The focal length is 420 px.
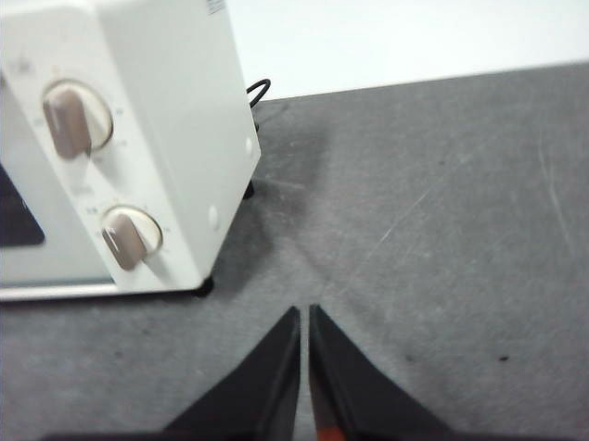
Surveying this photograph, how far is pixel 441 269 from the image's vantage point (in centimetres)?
29.9

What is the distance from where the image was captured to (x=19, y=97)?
0.223 m

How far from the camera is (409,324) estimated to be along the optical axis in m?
0.264

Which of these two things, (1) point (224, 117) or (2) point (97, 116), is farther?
(1) point (224, 117)

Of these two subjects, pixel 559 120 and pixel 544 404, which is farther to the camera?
pixel 559 120

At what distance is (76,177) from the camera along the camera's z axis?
24.6 cm

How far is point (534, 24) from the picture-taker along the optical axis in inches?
22.97

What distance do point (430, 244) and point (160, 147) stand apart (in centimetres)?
20.9

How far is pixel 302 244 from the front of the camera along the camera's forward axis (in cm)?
35.4

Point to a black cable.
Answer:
(258, 91)

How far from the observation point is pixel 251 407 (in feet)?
0.237

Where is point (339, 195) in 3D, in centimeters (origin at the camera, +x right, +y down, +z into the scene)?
(4.4, -2.5, 41.0)

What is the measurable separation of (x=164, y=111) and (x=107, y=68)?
0.045m

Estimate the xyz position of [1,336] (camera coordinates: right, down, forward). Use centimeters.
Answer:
(-22.4, 8.9, 32.5)

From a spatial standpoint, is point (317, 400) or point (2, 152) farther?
point (2, 152)

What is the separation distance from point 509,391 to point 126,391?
22.1 centimetres

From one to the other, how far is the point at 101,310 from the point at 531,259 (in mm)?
320

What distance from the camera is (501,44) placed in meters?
0.604
